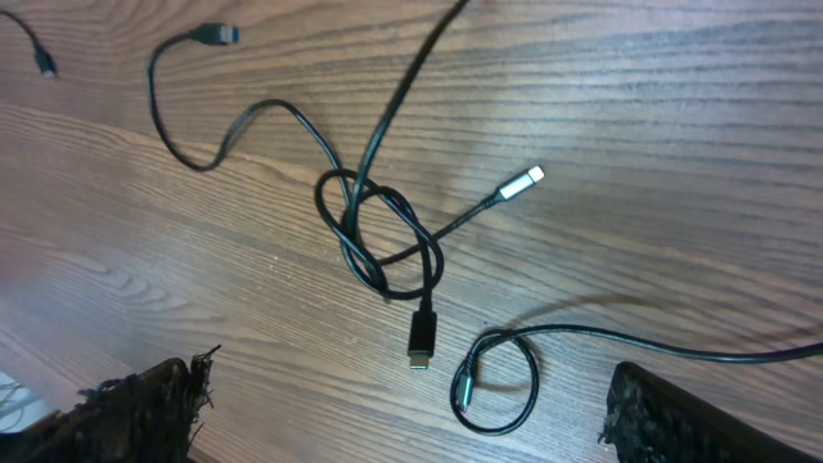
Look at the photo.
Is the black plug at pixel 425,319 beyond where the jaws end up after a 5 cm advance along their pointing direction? yes
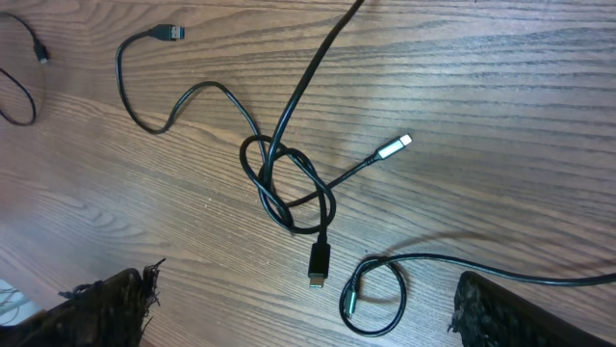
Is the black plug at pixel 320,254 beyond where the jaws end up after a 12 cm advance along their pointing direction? no
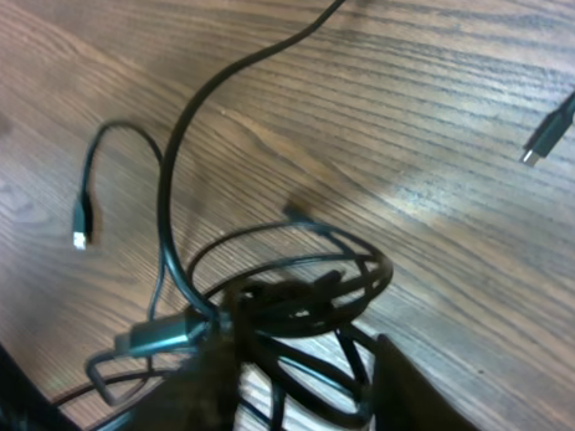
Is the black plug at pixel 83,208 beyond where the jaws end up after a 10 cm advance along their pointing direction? yes
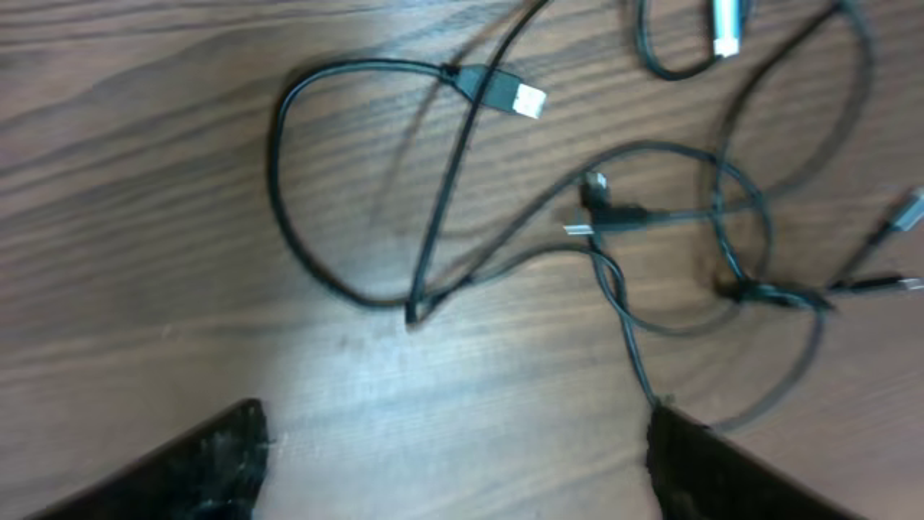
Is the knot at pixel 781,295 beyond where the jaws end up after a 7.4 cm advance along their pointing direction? yes
